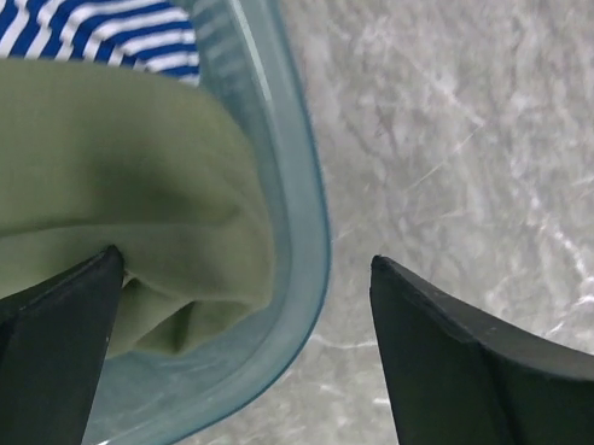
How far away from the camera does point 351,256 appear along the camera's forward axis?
0.973 feet

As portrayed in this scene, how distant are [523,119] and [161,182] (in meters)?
0.247

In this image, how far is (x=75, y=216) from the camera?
173mm

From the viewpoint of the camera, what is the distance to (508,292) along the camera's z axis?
13.62 inches

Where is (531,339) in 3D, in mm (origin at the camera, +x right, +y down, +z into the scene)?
(42, 21, 87)

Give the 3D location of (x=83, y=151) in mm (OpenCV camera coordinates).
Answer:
(-80, -27, 171)

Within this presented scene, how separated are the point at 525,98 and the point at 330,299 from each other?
180mm

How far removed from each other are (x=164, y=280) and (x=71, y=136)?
6.5cm

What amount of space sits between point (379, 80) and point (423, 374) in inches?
8.13

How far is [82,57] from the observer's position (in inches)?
6.74

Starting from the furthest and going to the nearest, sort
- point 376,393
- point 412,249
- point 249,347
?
point 376,393 > point 412,249 > point 249,347

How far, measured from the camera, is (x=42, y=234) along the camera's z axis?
16.7 centimetres

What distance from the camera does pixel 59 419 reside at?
0.104 metres

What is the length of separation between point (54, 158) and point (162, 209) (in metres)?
0.045

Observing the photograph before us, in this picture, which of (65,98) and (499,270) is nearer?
(65,98)

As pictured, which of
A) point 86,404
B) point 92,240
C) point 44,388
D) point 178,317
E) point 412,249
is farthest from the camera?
point 412,249

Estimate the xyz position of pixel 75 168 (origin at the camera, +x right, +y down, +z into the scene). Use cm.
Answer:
(-8.3, -2.0, 17.1)

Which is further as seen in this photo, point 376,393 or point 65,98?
point 376,393

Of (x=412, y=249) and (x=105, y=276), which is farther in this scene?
(x=412, y=249)

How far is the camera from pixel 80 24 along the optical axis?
170 mm

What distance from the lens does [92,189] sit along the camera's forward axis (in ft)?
0.567

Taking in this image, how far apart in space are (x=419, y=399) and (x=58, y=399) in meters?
0.080

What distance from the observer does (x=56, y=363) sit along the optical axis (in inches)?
3.97
